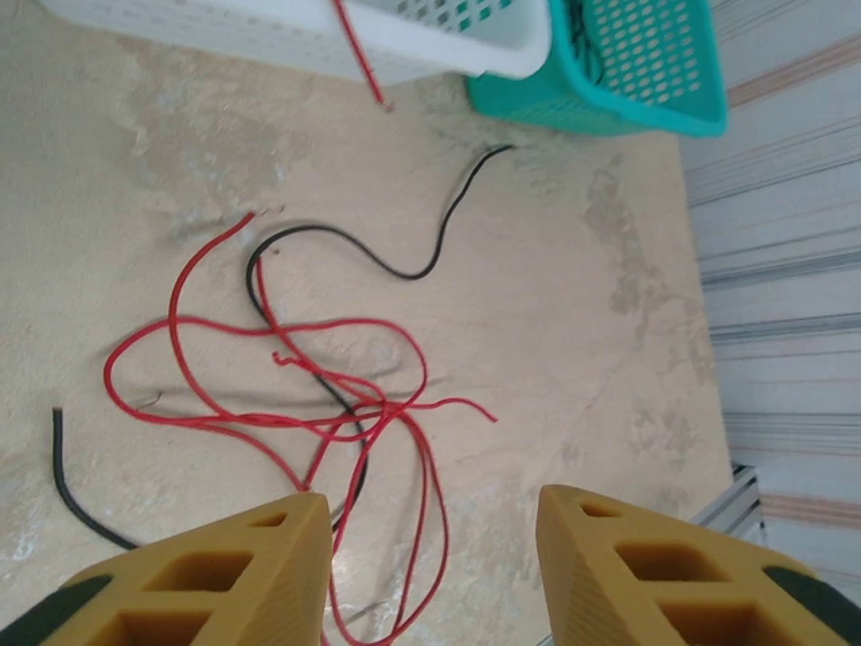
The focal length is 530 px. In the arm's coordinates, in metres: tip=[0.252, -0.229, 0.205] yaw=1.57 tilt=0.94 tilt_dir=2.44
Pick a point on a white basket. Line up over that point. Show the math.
White basket: at (413, 39)
Where the gripper would land: (148, 461)
Gap right in the picture ≈ 0.058 m
Gap up in the picture ≈ 0.178 m
Picture right, in the arm's axes = (cos(yaw), sin(yaw)) = (cos(1.57), sin(1.57)) = (0.001, 1.000)
Picture up, in the arm's axes = (-sin(yaw), cos(yaw)) = (-1.000, 0.001)
Move = gap right × picture right + gap up × picture up = 0.058 × (0.001, 1.000) + 0.178 × (-1.000, 0.001) = (-0.178, 0.058) m
Goal = tip + move = (0.252, -0.229) + (-0.178, 0.058) = (0.074, -0.171) m
Length of the move = √((-0.178)² + 0.058²) = 0.187 m
Lined up already (within 0.02 m)? 0.187 ≥ 0.02, so no
